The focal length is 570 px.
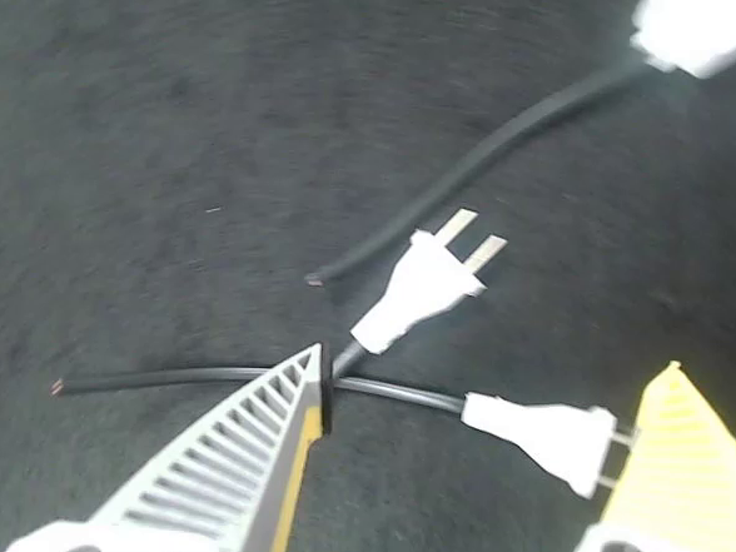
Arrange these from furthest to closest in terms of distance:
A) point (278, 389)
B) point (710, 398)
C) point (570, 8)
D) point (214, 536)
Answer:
point (570, 8) → point (710, 398) → point (278, 389) → point (214, 536)

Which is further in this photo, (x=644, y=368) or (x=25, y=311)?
(x=25, y=311)

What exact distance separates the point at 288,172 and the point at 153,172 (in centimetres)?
4.9

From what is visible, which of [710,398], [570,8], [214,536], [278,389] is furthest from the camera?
[570,8]

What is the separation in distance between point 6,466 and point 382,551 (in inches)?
5.02

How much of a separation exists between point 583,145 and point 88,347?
175 mm

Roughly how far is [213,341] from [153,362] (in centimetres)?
2.2

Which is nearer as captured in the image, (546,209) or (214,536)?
(214,536)

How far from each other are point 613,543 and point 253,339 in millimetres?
131

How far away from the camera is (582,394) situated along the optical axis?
169mm

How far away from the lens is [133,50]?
8.20 inches

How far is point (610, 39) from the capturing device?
7.32 inches

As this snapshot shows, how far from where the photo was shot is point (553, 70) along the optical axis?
186mm

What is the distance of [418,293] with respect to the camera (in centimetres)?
17.0

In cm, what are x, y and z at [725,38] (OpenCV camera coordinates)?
(10.6, -7.1, 17.1)

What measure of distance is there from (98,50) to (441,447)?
0.611 ft

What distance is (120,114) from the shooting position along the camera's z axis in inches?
8.05

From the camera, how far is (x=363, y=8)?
0.652 ft

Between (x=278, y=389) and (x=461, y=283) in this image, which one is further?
(x=461, y=283)

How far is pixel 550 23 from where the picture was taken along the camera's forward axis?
0.621ft

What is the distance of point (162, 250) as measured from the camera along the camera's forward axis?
194 mm

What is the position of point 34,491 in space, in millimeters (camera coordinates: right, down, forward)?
(-110, 71, 186)

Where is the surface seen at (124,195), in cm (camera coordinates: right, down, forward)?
(-8.6, -2.8, 19.9)
